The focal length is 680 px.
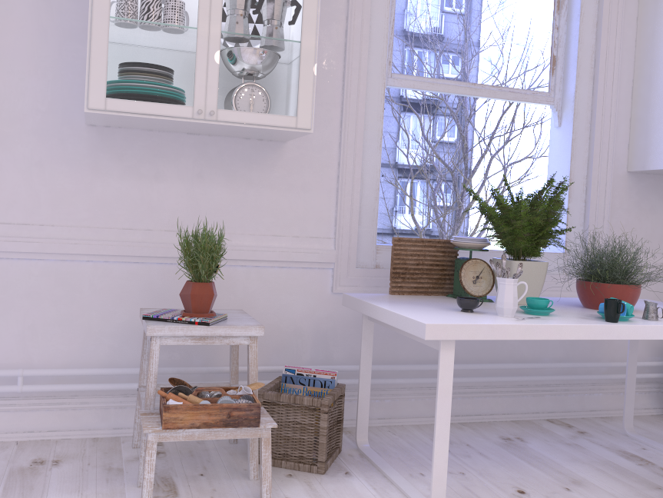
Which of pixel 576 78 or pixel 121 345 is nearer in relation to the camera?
pixel 121 345

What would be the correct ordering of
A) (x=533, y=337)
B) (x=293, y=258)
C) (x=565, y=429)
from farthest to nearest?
(x=565, y=429) → (x=293, y=258) → (x=533, y=337)

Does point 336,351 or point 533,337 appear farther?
point 336,351

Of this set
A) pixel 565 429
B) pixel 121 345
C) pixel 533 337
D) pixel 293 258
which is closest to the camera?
pixel 533 337

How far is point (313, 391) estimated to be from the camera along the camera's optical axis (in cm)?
266

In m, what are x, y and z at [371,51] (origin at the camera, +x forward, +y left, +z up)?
(3.06, -0.18, 0.89)

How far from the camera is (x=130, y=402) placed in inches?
109

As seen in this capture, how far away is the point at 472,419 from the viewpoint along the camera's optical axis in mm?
3230

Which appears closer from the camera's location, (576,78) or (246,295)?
(246,295)

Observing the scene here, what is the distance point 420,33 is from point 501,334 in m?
1.71

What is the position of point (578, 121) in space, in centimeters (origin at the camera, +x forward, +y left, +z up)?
(345, -124, 64)

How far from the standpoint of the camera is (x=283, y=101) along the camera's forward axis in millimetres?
2507

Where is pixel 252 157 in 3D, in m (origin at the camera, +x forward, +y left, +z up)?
(2.88, 0.34, 0.39)

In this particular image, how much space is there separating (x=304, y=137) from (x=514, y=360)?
1496mm

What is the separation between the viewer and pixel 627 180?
139 inches

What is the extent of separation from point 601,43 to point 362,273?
1681mm

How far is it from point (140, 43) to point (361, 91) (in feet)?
3.46

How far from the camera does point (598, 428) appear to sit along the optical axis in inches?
129

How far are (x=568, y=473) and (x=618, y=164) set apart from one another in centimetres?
164

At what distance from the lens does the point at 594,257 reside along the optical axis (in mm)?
2661

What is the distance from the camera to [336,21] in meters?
2.96

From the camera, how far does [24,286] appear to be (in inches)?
103

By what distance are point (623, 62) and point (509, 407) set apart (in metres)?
1.81
